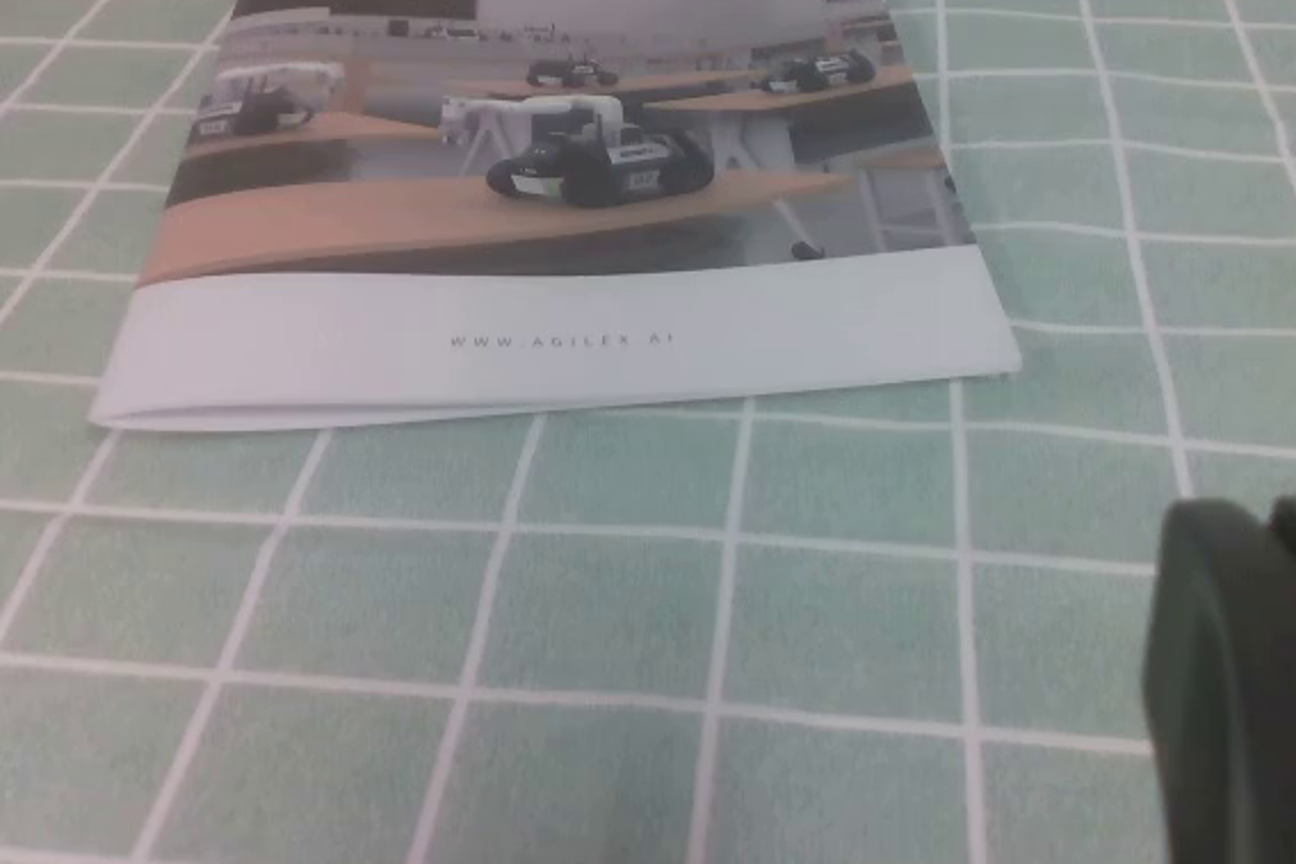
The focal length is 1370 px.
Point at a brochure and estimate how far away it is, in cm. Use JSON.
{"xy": [535, 149], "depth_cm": 39.6}
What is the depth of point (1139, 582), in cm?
27.7
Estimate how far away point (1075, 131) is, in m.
0.399
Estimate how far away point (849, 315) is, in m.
0.339
